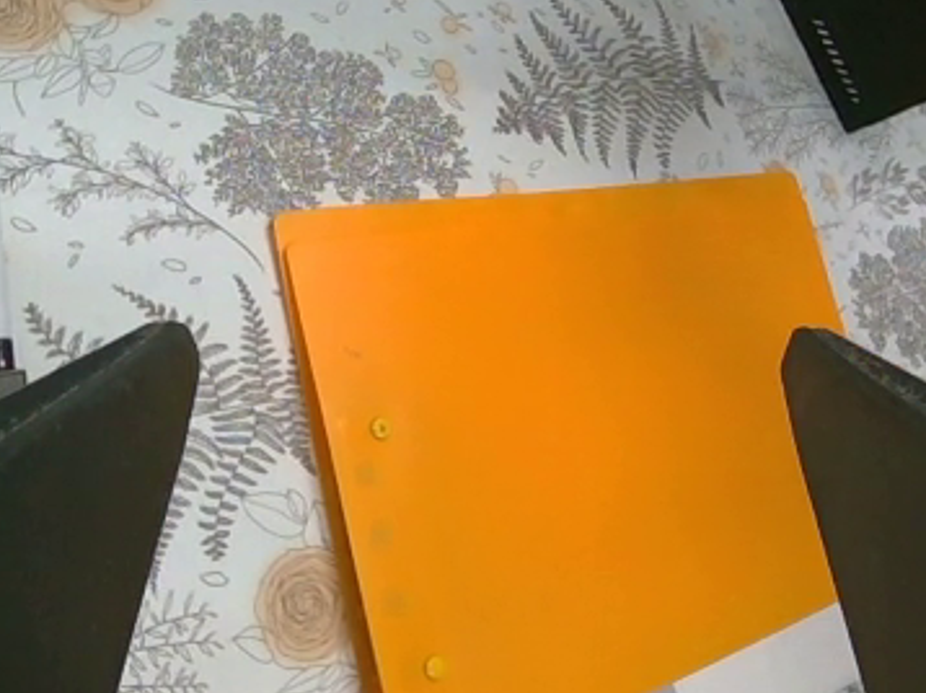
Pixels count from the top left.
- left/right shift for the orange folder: right: 2.0 cm
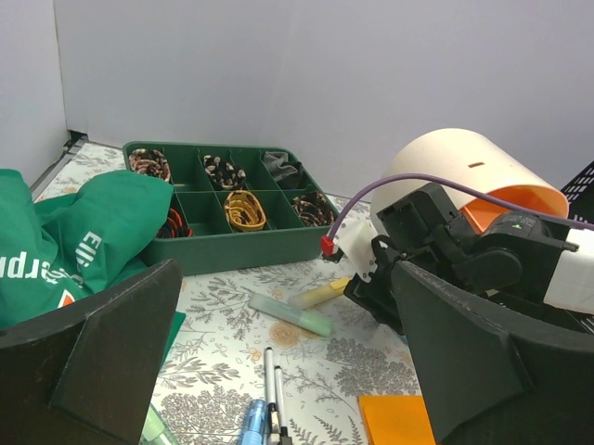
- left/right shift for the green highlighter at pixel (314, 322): right: 3.4 cm
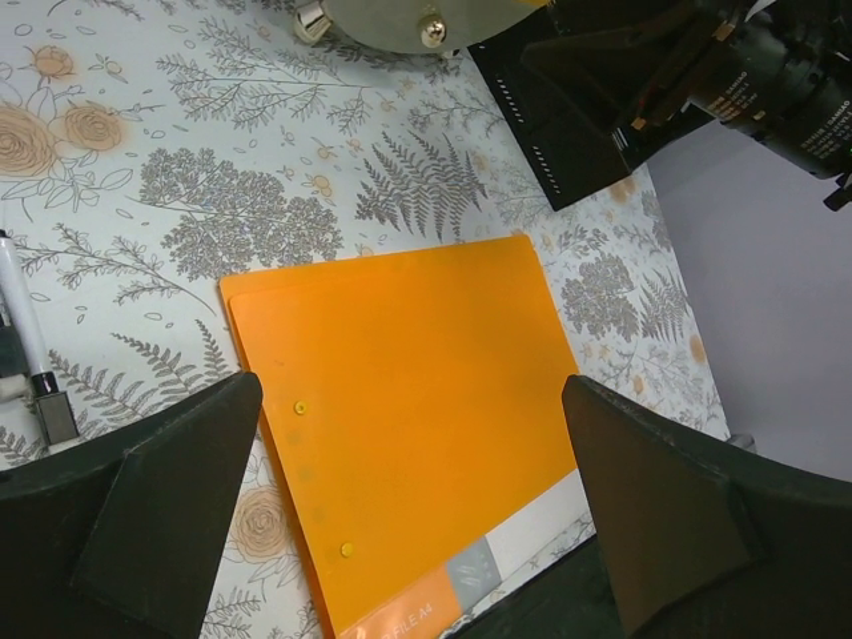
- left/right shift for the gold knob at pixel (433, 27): right: 1.3 cm
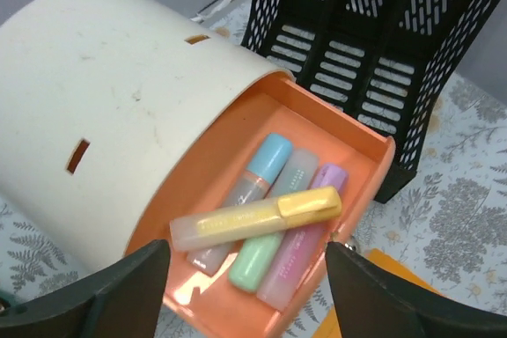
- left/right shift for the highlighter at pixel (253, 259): right: 0.4 cm
